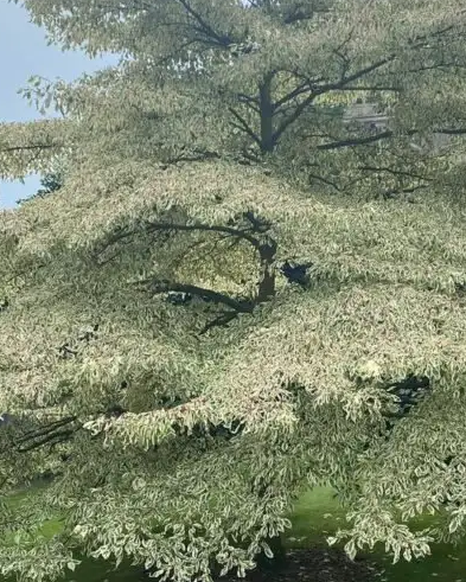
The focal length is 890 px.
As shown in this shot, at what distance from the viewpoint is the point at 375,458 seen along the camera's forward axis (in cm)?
673

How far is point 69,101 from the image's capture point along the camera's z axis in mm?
9501

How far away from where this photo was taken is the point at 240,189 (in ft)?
25.0

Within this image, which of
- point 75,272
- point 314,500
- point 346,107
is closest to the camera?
point 75,272

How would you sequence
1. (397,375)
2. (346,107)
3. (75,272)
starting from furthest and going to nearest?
(346,107) > (75,272) > (397,375)

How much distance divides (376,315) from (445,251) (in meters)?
1.18

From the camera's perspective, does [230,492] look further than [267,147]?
No

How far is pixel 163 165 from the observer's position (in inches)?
337

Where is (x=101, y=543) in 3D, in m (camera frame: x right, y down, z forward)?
(-1.03, 1.99, 7.07)

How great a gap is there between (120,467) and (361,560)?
4.39m

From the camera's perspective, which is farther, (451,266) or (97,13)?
(97,13)

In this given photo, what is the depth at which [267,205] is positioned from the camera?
7298 millimetres

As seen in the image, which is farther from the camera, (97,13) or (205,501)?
(97,13)

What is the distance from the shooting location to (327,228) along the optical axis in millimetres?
7160

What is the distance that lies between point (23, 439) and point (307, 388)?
4105 mm

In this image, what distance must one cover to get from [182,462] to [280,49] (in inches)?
151

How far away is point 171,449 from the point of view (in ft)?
26.7

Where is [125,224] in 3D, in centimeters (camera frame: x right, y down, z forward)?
(-97, -60, 815)

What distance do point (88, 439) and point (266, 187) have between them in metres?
2.90

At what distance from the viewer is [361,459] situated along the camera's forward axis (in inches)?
265

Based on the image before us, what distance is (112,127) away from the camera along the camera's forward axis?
9.06 m

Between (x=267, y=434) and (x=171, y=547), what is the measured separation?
1.12 m

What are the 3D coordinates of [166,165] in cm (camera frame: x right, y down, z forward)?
(-64, -123, 877)
